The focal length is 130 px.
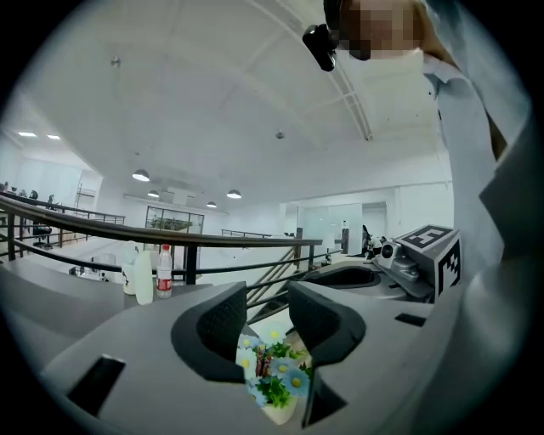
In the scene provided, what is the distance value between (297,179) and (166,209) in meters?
5.835

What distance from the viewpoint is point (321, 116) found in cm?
221.0

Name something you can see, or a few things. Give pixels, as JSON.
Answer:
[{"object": "blossoms", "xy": [272, 378]}]

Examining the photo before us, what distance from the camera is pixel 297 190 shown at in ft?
12.486

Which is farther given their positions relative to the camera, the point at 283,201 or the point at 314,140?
the point at 283,201

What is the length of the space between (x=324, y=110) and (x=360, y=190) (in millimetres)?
1921

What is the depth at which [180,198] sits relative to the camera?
5.038m

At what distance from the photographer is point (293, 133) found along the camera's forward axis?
2855 mm

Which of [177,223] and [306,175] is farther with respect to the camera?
[177,223]

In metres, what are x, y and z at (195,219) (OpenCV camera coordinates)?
(-3.642, 0.112, 5.603)

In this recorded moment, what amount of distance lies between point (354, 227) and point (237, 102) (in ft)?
16.337

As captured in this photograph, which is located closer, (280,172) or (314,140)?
(314,140)

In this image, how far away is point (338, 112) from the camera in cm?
198.5

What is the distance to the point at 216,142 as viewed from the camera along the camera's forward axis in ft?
10.640

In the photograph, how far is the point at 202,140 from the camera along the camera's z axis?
10.264 feet

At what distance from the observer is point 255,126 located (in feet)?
8.863

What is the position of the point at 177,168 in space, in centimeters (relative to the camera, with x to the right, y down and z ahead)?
(-391.1, -201.0, 439.4)

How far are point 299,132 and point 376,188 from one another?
7.253 ft
